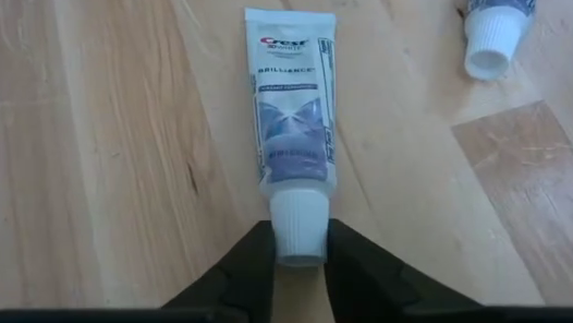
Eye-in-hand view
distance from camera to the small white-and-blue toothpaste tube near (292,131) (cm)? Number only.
10.8

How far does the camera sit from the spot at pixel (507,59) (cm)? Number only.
13.1

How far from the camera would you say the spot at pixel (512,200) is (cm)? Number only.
12.9

